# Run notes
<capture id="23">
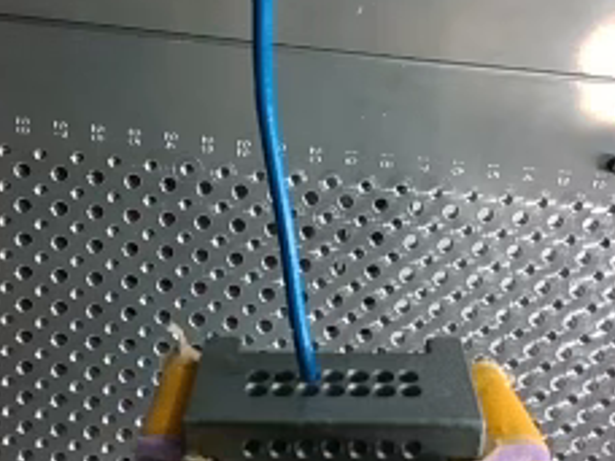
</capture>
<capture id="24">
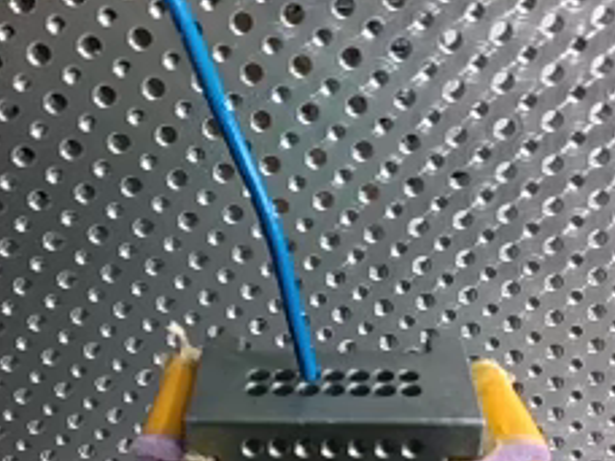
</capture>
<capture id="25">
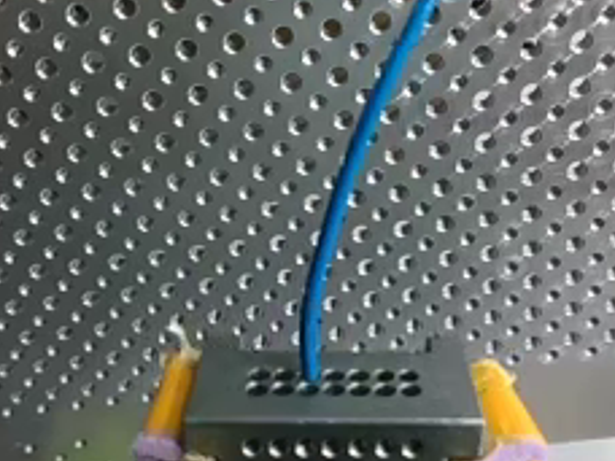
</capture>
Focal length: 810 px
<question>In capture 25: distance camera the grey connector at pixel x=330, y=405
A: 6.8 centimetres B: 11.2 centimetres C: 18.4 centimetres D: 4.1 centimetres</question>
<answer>B</answer>
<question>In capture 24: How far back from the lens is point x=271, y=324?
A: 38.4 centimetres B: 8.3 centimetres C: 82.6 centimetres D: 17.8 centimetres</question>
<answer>A</answer>
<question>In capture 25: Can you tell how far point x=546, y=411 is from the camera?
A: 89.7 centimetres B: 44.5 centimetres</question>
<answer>B</answer>
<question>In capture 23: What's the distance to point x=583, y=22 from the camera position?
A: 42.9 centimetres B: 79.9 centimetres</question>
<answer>A</answer>
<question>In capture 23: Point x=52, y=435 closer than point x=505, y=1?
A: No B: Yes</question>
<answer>A</answer>
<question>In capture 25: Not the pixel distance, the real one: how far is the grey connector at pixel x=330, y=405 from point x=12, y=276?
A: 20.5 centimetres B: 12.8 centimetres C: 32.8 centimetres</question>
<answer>C</answer>
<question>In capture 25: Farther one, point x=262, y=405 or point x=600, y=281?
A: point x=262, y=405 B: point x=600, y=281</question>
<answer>B</answer>
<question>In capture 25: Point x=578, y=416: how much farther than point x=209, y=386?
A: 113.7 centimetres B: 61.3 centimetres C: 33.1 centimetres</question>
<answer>C</answer>
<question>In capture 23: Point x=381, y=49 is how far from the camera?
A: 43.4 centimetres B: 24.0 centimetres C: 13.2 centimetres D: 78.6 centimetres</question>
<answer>A</answer>
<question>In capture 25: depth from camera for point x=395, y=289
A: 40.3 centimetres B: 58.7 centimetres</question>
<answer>A</answer>
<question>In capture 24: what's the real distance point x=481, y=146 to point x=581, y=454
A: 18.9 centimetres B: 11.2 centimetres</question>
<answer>A</answer>
